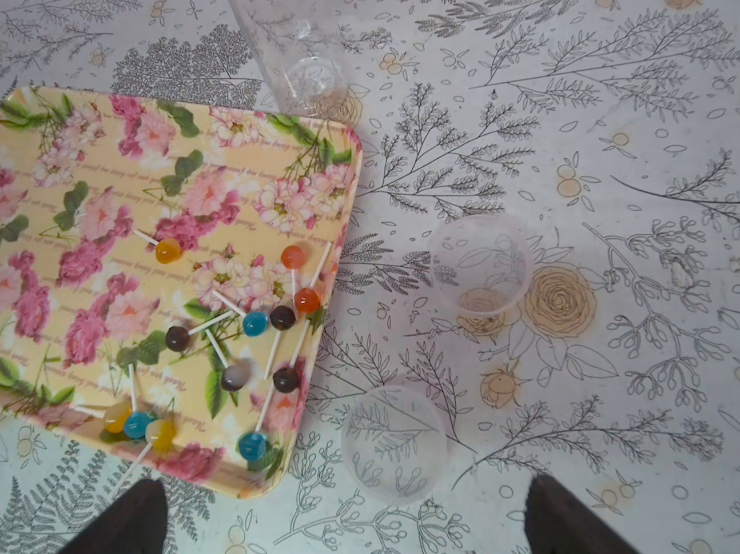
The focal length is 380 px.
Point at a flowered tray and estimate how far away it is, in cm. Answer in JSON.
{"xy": [46, 299], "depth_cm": 26.7}
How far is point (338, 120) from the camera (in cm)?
26.9
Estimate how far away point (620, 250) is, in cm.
21.7
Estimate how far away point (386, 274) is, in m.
0.236
